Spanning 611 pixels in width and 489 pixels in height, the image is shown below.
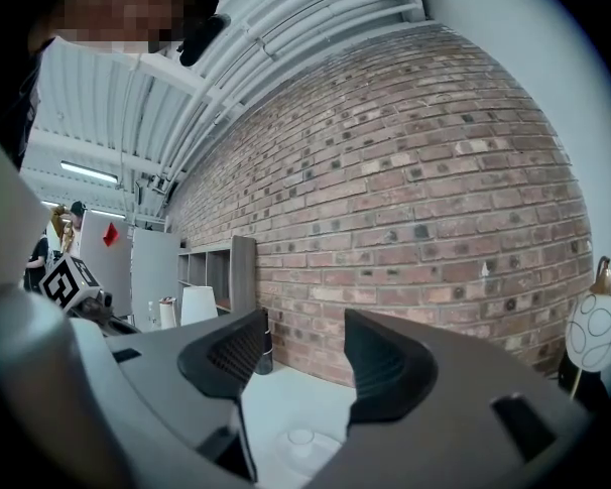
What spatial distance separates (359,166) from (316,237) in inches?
11.66

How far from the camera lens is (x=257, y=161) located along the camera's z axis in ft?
2.679

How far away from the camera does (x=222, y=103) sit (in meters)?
0.941

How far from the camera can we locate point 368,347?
2.90 inches

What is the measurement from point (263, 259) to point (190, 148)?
181.7 centimetres

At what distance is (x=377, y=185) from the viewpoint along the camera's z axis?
17.52 inches

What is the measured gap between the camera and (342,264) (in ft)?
1.609

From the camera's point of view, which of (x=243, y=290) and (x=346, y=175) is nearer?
(x=346, y=175)

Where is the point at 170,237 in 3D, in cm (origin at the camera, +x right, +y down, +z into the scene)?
(-141.5, -6.0, 129.1)

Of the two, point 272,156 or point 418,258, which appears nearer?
point 418,258

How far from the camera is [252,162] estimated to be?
0.848 metres

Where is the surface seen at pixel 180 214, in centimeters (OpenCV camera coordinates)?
(-177.0, -41.5, 177.9)

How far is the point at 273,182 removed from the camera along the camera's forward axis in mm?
712

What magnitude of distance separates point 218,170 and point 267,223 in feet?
3.021

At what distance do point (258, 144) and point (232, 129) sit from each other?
0.680 metres

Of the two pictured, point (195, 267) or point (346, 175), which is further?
point (195, 267)

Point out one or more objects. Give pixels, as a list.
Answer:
- cup (299, 438)

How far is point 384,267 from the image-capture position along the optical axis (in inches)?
16.48
